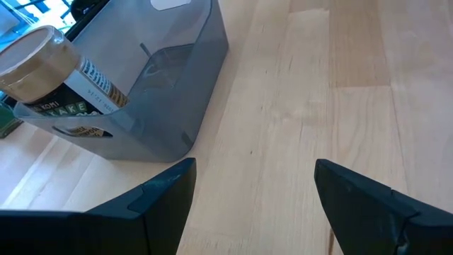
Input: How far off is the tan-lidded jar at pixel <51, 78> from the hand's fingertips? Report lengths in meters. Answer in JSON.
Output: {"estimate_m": 0.154}
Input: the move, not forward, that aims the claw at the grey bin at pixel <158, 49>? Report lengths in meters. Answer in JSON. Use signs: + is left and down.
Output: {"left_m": 0.112, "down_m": -0.051}
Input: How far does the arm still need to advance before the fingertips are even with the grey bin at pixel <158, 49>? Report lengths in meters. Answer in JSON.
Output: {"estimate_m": 0.249}
